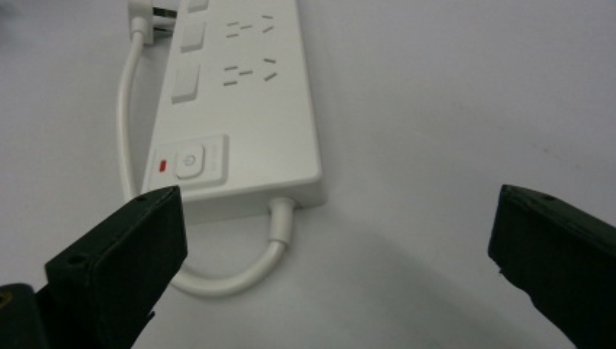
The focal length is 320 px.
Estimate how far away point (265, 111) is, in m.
0.164
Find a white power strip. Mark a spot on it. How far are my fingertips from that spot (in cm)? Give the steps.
Where the fingertips would meet: at (332, 192), depth ≈ 11.2 cm
White power strip: at (234, 149), depth ≈ 15.4 cm
Forward = object depth - fingertip depth = 15.4 - 11.2 = 4.2 cm
Right of the fingertips ≈ -4.4 cm
Down from the fingertips ≈ -1.9 cm
Straight-line distance = √(forward² + right² + down²) = √(4.2² + (-4.4)² + (-1.9)²) = 6.4 cm
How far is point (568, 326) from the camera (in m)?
0.068
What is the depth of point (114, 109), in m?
0.217
